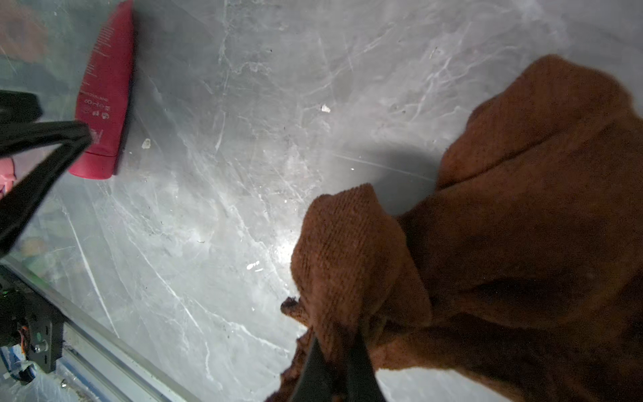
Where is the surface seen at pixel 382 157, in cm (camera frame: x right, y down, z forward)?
(3.0, -2.0, 12.6)

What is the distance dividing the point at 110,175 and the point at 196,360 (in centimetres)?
17.9

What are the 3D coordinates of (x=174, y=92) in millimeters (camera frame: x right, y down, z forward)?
(-129, -81, 187)

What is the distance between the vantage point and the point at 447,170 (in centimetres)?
10.8

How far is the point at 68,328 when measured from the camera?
27.1 centimetres

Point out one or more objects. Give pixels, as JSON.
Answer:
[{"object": "brown cloth", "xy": [522, 208]}]

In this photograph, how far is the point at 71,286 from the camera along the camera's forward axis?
270 millimetres

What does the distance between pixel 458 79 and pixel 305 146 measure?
0.288ft

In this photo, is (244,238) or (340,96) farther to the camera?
(244,238)

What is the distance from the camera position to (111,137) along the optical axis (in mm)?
201

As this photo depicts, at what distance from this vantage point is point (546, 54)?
9.8 cm

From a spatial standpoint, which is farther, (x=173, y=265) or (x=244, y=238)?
(x=173, y=265)

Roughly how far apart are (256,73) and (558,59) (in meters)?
0.159

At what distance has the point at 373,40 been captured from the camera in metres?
0.125

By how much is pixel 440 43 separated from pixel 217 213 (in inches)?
6.94

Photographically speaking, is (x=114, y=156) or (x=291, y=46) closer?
(x=291, y=46)

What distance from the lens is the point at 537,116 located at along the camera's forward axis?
9.8 centimetres

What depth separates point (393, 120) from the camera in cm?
12.3
